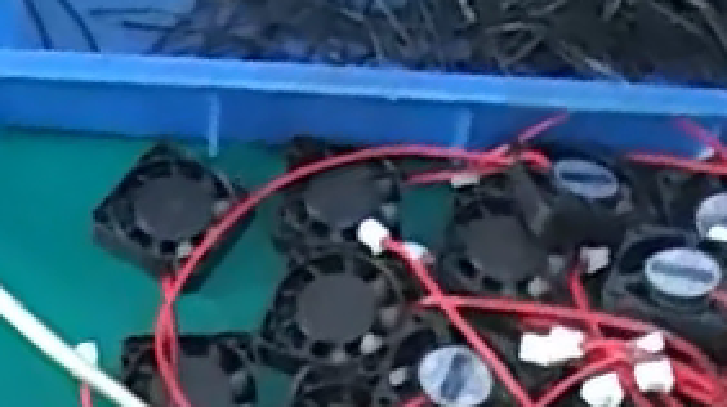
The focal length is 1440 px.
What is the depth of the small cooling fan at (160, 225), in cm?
45.8
